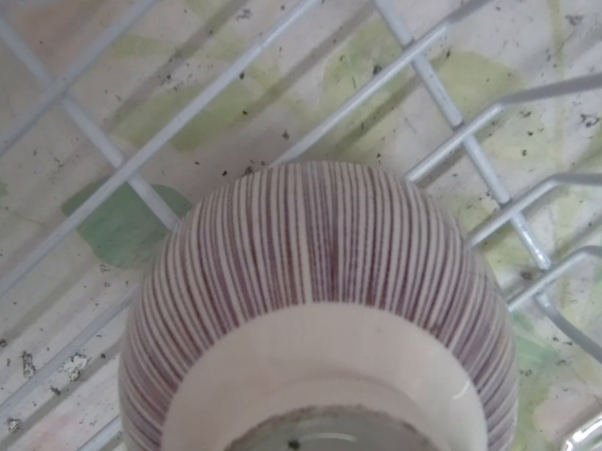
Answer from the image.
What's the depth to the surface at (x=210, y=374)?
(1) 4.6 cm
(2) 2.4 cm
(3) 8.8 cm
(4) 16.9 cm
(3) 8.8 cm
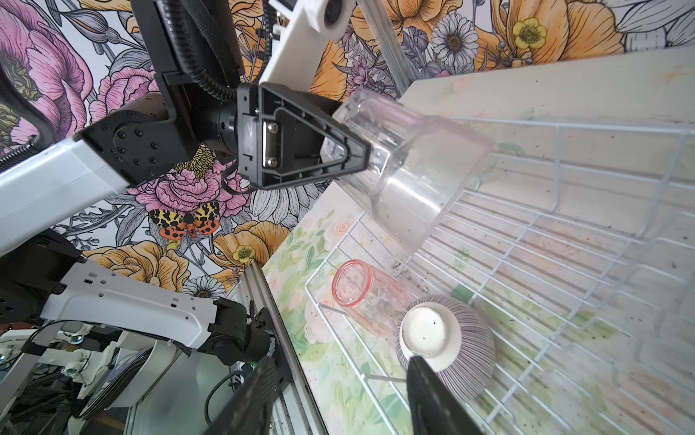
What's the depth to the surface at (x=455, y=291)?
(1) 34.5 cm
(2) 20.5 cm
(1) 34.5 cm
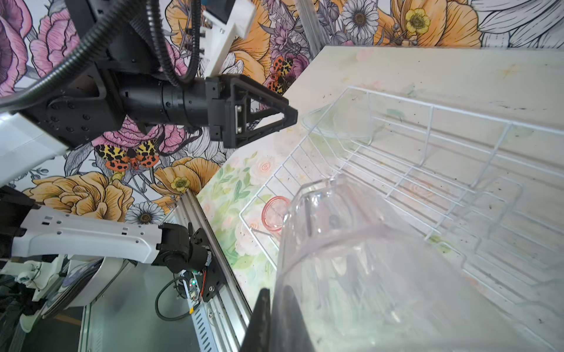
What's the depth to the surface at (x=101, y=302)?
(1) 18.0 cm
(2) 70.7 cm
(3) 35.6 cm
(2) 70.7 cm
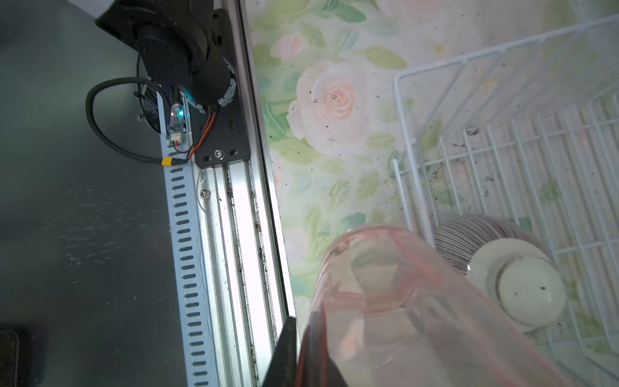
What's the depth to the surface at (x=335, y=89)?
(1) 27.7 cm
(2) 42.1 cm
(1) 27.7 cm
